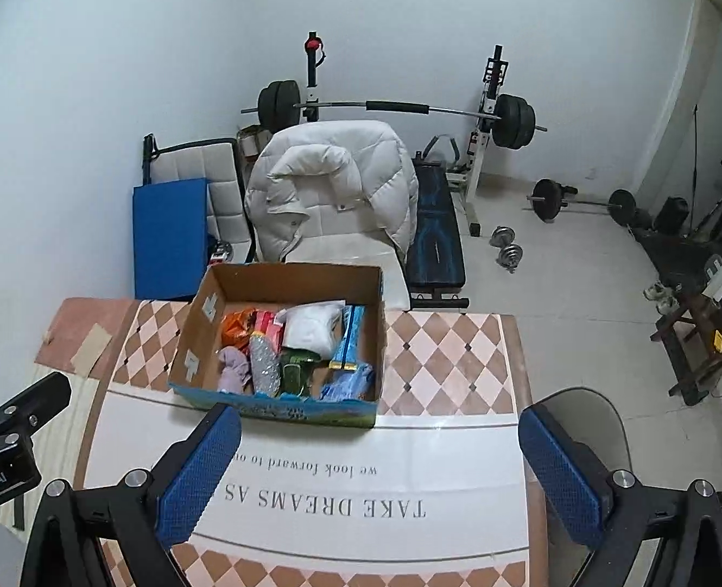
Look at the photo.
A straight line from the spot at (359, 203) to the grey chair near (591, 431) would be 94.9 centimetres long.
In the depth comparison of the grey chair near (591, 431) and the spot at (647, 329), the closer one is the grey chair near (591, 431).
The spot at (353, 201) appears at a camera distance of 109.3 centimetres.
